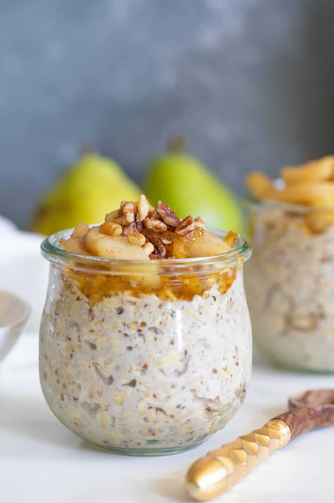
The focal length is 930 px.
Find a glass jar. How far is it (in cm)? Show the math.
Location: (145, 347)
Endpoints: (39, 344), (251, 350)
Apparent span = sqrt((251 - 39)**2 + (350 - 344)**2) = 212 px
Actual span ~ 7.2 cm
Distance from the camera = focal length * actual span / apparent span = 930 * 7.2 / 212 = 31.6 cm
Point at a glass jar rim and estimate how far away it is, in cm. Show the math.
Location: (143, 265)
Endpoints: (42, 254), (247, 259)
Apparent span = sqrt((247 - 42)**2 + (259 - 254)**2) = 205 px
Actual span ~ 7.0 cm
Distance from the camera = focal length * actual span / apparent span = 930 * 7.0 / 205 = 31.8 cm
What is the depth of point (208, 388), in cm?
32.1
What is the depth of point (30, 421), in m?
0.37
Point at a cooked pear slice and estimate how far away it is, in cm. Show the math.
Location: (112, 246)
Endpoints: (84, 238), (148, 257)
Apparent span = sqrt((148 - 84)**2 + (257 - 238)**2) = 67 px
Actual span ~ 2.3 cm
Distance from the camera = focal length * actual span / apparent span = 930 * 2.3 / 67 = 31.9 cm
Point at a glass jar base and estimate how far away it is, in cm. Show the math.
Location: (149, 451)
Endpoints: (84, 441), (204, 441)
Apparent span = 204 - 84 = 120 px
Actual span ~ 4.3 cm
Distance from the camera = focal length * actual span / apparent span = 930 * 4.3 / 120 = 33.3 cm
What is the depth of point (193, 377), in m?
0.32
